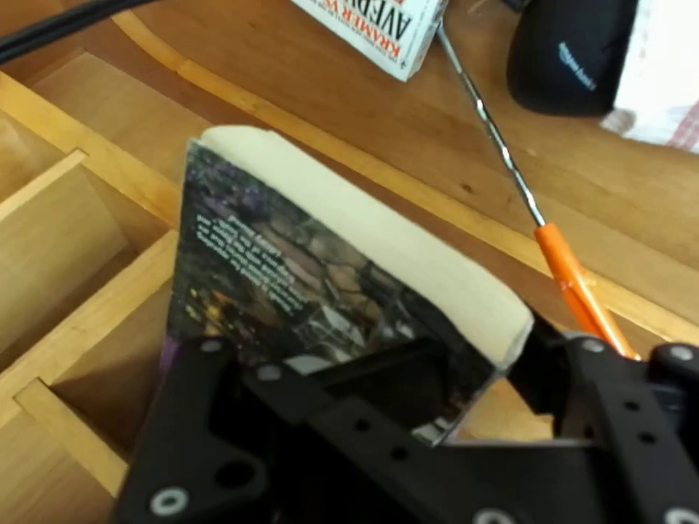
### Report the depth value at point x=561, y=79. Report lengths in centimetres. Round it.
It's 21 cm away.

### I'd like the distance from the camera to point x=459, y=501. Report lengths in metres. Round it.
I'd estimate 0.07 m.

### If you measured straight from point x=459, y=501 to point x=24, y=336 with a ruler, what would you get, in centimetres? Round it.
Roughly 26 cm in a straight line.

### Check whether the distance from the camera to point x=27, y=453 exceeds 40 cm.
no

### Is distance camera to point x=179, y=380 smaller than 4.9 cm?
no

